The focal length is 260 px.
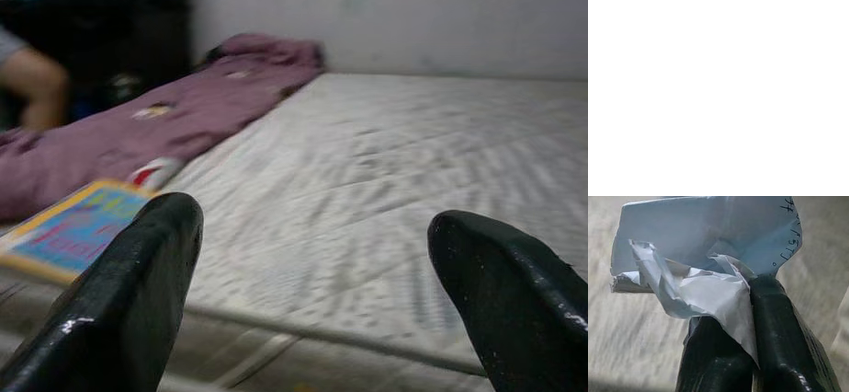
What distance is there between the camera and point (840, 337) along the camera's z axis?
1.158 feet

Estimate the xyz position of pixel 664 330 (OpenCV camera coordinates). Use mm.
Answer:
(-72, 49, 357)

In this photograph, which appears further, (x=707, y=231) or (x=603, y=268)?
(x=603, y=268)

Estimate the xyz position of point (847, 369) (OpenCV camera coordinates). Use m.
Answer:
(0.155, 0.091, 0.322)

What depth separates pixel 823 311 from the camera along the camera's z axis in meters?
0.420

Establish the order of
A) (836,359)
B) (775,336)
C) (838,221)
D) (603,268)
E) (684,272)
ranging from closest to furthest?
(775,336) < (684,272) < (836,359) < (603,268) < (838,221)

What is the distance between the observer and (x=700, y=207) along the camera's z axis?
0.327 feet

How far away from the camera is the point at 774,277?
3.89 inches

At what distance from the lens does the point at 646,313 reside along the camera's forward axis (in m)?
0.386

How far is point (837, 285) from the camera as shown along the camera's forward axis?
49.5cm

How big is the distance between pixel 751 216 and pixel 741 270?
0.073 ft

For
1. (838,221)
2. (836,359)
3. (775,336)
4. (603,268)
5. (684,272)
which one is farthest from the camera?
(838,221)

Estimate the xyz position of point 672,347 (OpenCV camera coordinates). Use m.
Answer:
(-0.056, 0.065, 0.333)

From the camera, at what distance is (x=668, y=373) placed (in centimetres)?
29.9

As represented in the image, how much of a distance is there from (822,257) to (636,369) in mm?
477

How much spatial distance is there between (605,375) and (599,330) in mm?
77

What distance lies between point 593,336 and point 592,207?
2.064 feet

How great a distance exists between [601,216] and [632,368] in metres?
0.599

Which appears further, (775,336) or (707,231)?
(707,231)

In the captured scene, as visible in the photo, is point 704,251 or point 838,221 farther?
point 838,221

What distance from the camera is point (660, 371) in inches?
11.86

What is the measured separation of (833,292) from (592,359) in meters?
0.395

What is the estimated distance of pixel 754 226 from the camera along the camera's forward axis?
0.334 feet
